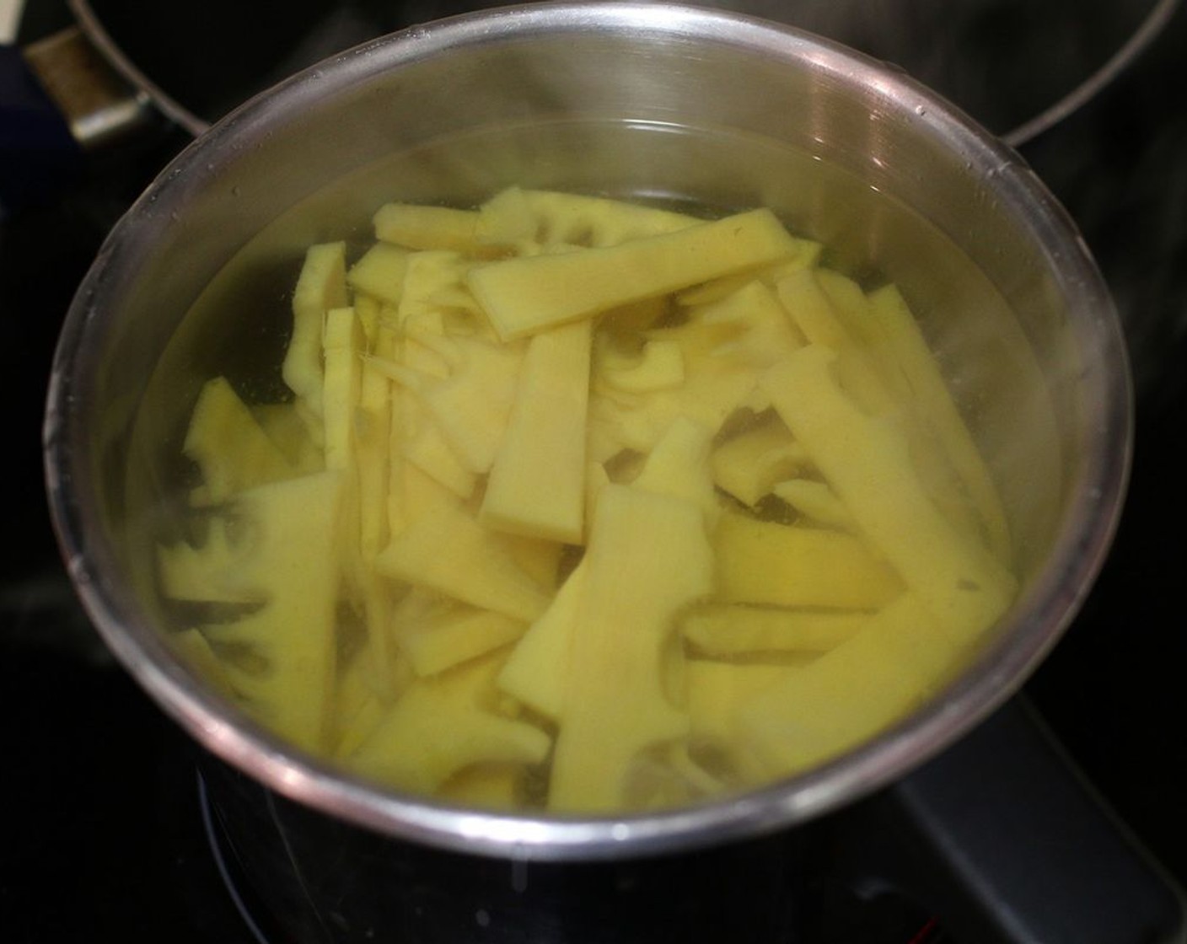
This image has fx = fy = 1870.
In this image, the depth of the spot at pixel <107, 732> is roughly 34.1 centimeters.
In this image, the depth of the spot at pixel <792, 347> is roughly 31.7 centimeters.
In this image, the depth of the pale yellow vegetable piece near <621, 272> is roughly 31.6 centimeters.
In this image, the depth of the spot at pixel <1105, 0> is roughly 40.5 centimeters.
